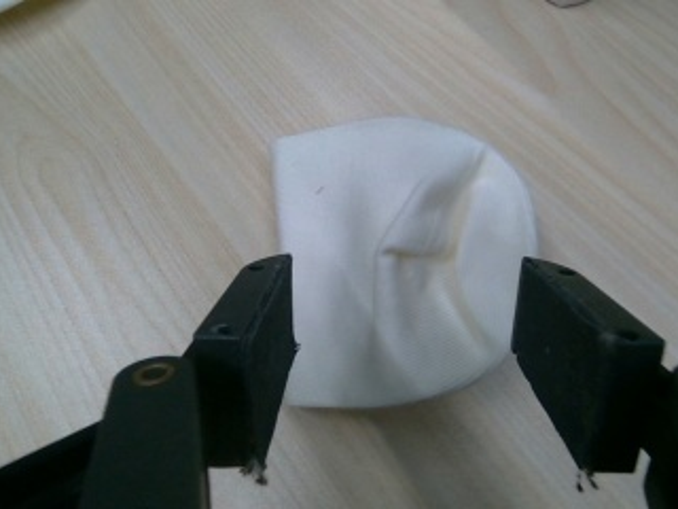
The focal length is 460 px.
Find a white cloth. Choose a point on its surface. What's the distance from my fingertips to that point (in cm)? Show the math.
Where the fingertips would meet: pixel (396, 281), depth ≈ 11.2 cm
White cloth: pixel (405, 206), depth ≈ 12.5 cm
Forward = object depth − fingertip depth = 12.5 − 11.2 = 1.3 cm
Right of the fingertips ≈ 0.4 cm
Down from the fingertips ≈ -1.9 cm
Distance = √(forward² + right² + down²) = √(1.3² + 0.4² + (-1.9)²) = 2.3 cm
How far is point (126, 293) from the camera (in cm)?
14.8
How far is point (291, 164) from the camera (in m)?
0.15
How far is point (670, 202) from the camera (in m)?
0.16
